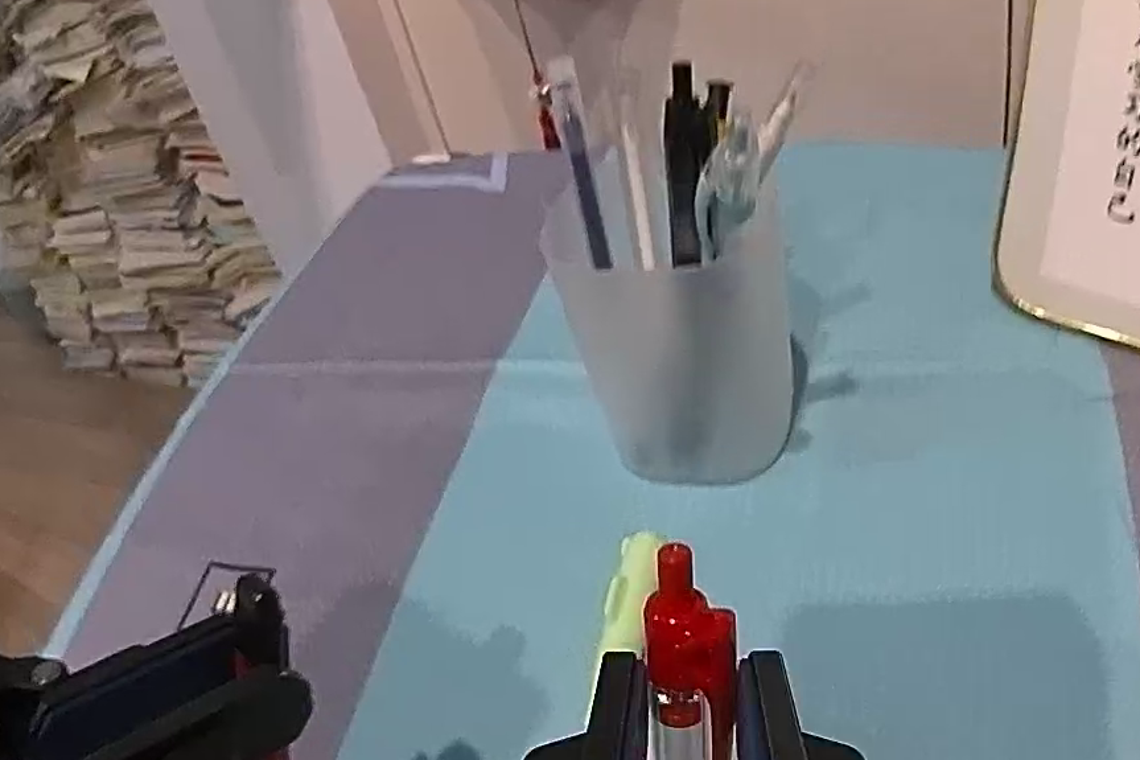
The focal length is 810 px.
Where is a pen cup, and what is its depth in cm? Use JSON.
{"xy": [683, 353], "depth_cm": 23.9}
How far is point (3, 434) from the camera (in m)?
1.352
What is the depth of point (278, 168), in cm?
72.5
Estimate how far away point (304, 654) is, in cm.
26.5
